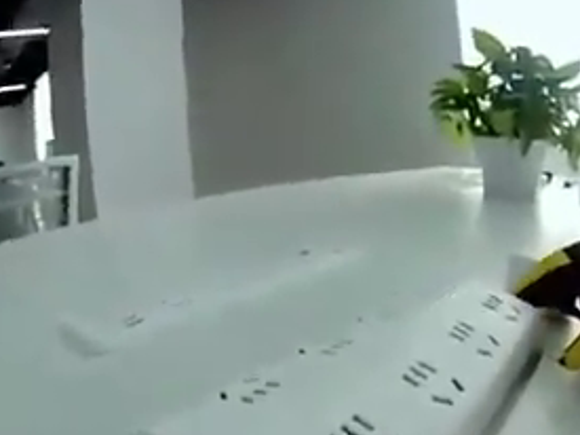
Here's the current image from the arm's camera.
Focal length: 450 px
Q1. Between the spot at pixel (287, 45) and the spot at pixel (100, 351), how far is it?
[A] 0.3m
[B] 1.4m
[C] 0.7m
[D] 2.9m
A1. D

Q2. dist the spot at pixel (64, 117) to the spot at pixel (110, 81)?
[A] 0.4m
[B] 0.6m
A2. A

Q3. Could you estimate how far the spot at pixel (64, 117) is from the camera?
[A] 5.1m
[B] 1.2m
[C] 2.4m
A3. C

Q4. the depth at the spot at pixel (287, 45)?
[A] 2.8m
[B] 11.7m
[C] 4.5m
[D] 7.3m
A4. A

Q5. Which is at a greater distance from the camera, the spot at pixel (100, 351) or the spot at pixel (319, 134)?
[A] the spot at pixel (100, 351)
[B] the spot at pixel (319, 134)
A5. B

